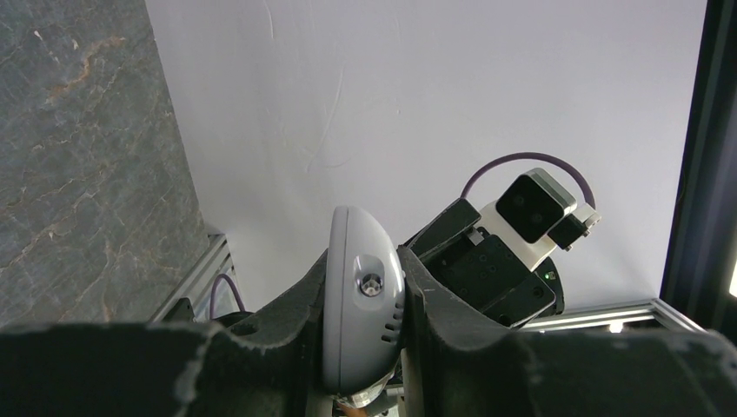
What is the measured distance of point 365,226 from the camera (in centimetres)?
9.5

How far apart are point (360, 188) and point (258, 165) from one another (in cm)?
19.6

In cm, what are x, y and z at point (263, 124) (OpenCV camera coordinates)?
(-20.0, -15.2, 67.7)

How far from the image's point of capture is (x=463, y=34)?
64.5cm

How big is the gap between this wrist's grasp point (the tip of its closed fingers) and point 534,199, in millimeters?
168

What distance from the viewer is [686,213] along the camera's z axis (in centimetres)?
200.4

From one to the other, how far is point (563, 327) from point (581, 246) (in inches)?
7.33

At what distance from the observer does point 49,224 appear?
1.091 feet

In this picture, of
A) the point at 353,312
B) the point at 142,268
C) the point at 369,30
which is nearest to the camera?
the point at 353,312

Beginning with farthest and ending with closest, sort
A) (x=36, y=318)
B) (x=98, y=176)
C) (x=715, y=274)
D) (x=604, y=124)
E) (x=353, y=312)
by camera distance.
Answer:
(x=715, y=274)
(x=604, y=124)
(x=98, y=176)
(x=36, y=318)
(x=353, y=312)

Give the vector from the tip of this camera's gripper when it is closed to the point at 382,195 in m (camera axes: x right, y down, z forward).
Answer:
(0.019, -0.046, 0.587)

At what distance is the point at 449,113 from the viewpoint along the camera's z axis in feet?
2.262

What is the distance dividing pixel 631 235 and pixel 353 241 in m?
0.893

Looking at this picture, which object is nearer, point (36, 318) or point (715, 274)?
point (36, 318)

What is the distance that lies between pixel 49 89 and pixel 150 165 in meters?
0.166

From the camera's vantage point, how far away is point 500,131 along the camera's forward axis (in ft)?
2.313

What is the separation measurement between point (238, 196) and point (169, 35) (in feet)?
0.963

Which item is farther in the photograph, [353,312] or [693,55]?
[693,55]

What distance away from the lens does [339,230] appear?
0.094 m

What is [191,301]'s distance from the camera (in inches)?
22.56

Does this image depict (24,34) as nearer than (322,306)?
No

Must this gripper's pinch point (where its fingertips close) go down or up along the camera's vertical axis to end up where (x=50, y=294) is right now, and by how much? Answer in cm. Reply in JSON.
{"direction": "down", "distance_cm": 5.7}

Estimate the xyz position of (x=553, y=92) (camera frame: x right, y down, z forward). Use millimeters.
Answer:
(329, -214, 685)

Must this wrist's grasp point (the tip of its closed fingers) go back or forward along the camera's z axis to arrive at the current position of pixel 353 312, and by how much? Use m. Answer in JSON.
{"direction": "back", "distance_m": 0.060}

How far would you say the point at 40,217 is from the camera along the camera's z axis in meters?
0.325

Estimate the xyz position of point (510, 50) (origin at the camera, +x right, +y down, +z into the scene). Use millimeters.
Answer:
(241, -279, 658)

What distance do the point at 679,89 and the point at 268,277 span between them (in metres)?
0.880
